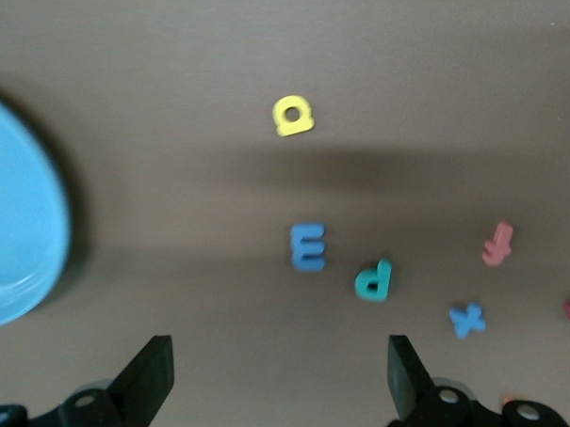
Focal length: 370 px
displacement to the blue plate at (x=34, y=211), fingertip origin, gripper axes
(a) left: 19 centimeters, down: 5 centimeters, forward: 10 centimeters
(b) left: 19 centimeters, up: 5 centimeters, forward: 10 centimeters
(c) right: 19 centimeters, down: 5 centimeters, forward: 10 centimeters
(d) right: 19 centimeters, up: 5 centimeters, forward: 10 centimeters
b
